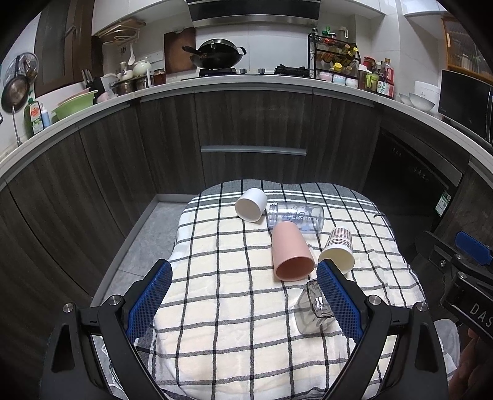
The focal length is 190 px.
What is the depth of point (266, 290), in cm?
32.5
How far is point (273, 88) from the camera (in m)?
0.781
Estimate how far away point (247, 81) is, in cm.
75.4
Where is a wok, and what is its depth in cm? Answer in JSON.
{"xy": [216, 53], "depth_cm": 80.1}
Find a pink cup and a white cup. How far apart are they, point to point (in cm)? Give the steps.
Pink cup: at (291, 254), depth ≈ 30.5 cm
White cup: at (250, 206), depth ≈ 44.3 cm
Gap across the image ≈ 10.6 cm
Depth gap = 44.3 − 30.5 = 13.8 cm
Total distance = √(gap across the image² + depth gap²) = √(10.6² + 13.8²) = 17.4 cm
